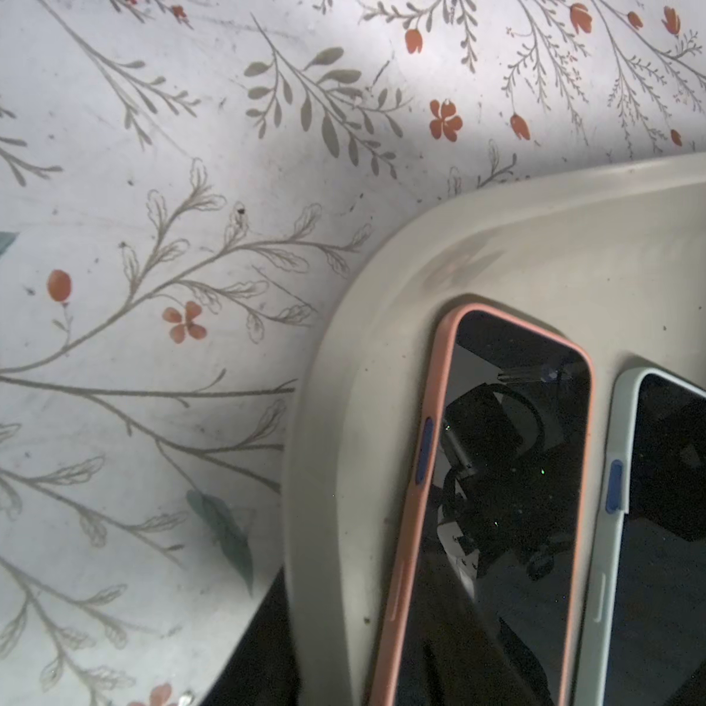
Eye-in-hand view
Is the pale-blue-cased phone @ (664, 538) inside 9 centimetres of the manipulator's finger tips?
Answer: No.
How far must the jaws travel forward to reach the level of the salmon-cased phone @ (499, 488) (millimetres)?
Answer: 38 millimetres from the fingertips.
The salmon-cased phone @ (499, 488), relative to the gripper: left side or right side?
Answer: The salmon-cased phone @ (499, 488)? right.
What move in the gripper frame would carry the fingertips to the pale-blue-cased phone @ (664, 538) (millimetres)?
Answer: It's 126 millimetres right, 51 millimetres down and 51 millimetres forward.
